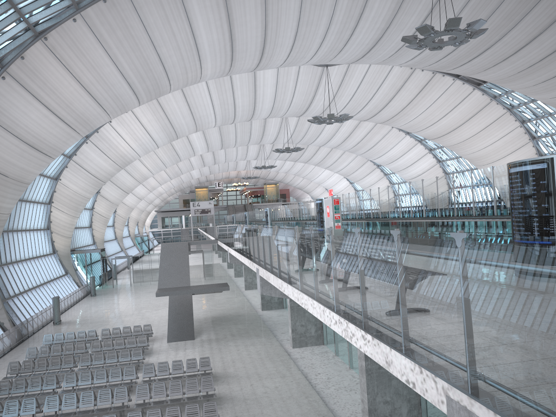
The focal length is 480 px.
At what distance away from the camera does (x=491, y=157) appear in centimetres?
5251

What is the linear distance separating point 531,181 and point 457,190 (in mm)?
7224

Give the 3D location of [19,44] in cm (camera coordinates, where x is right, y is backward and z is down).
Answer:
(-1154, -2152, -734)

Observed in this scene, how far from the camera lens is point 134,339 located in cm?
2346

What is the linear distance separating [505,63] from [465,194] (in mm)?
24110

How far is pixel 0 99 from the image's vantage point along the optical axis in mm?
23282

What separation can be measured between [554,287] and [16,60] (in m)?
25.3

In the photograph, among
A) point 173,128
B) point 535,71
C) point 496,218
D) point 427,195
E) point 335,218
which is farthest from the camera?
point 173,128

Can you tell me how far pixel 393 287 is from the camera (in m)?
4.19

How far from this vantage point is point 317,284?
6734 mm

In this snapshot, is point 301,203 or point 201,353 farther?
point 301,203

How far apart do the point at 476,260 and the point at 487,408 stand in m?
0.91

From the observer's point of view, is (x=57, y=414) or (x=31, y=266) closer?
(x=57, y=414)

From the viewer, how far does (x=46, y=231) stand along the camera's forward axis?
42.4 m

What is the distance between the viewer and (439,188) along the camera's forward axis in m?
15.5

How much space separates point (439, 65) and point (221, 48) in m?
17.0

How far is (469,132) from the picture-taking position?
50508mm

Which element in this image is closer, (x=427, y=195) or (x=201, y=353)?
(x=427, y=195)

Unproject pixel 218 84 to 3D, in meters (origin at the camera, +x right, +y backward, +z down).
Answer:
(-5.23, -42.01, -10.78)

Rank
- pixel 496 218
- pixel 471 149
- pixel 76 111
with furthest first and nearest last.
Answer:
pixel 471 149, pixel 76 111, pixel 496 218

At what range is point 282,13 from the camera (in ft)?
86.6

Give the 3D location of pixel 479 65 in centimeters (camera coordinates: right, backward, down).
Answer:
(1443, -3445, -1020)

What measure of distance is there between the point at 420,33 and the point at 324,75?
72.2ft
